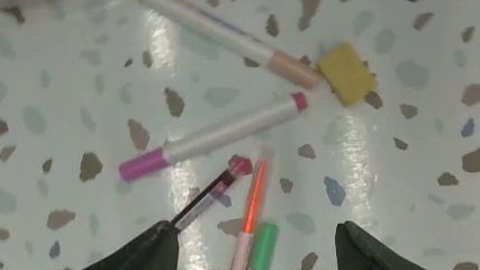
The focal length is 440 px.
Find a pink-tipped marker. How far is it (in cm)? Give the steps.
Location: (218, 135)
Edge pixels: (120, 175), (305, 100)
Span in the image = √((305 − 120)² + (175 − 100)²) = 200 px
True span ≈ 12.4 cm
Depth = focal length × true span ÷ span in the image = 440 × 12.4 ÷ 200 = 27.3 cm
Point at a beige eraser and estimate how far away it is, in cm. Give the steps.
Location: (346, 81)
Edge pixels: (330, 49), (364, 97)
Span in the image = √((364 − 330)² + (97 − 49)²) = 59 px
True span ≈ 3.4 cm
Depth = focal length × true span ÷ span in the image = 440 × 3.4 ÷ 59 = 25.4 cm
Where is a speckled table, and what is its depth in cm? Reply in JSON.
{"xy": [453, 12], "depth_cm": 26.2}
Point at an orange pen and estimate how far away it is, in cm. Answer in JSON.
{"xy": [251, 209], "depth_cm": 27.5}
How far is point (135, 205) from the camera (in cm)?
28.5
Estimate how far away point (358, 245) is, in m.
0.119
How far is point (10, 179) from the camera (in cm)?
28.8
